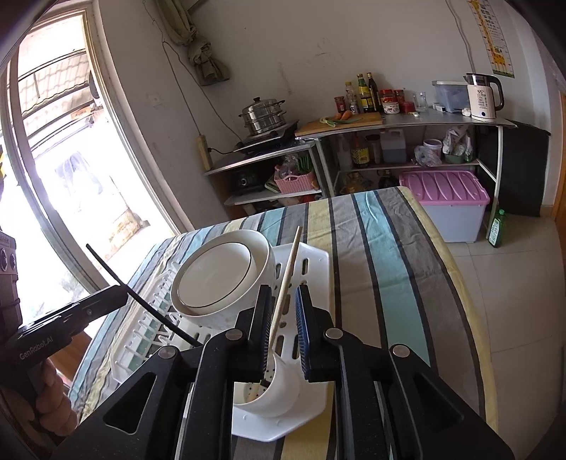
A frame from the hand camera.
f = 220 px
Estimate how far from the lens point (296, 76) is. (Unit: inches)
45 inches
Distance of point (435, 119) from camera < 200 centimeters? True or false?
true
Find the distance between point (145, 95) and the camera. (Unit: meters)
0.86 meters
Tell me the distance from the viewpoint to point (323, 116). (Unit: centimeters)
128 centimeters
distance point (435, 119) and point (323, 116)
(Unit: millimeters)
754 millimeters
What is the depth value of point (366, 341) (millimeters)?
210 millimeters
